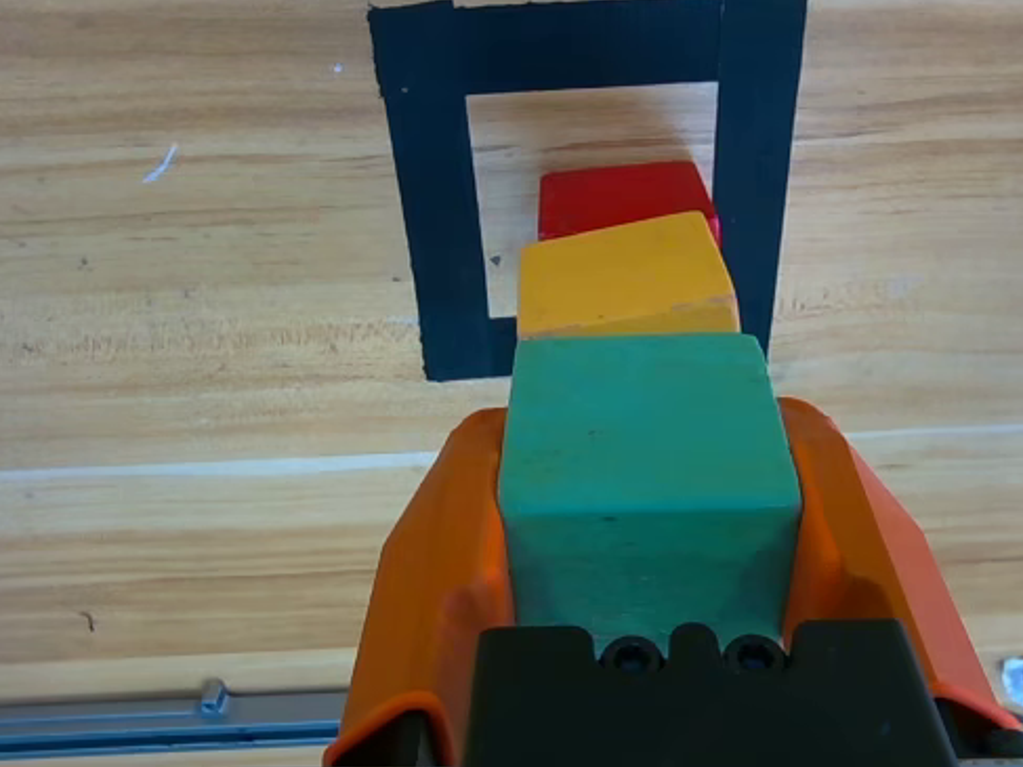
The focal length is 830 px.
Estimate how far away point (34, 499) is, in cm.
26.7
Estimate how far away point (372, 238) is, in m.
0.22
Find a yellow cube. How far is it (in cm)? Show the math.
Pixel: (652, 276)
Edges: (520, 278), (726, 271)
Size in pixels = sqrt((726 - 520)^2 + (278 - 271)^2) = 206 px
True size ≈ 4.1 cm
Distance from the camera = focal length * true size / size in pixels = 830 * 4.1 / 206 = 16.5 cm
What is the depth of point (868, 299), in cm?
23.8
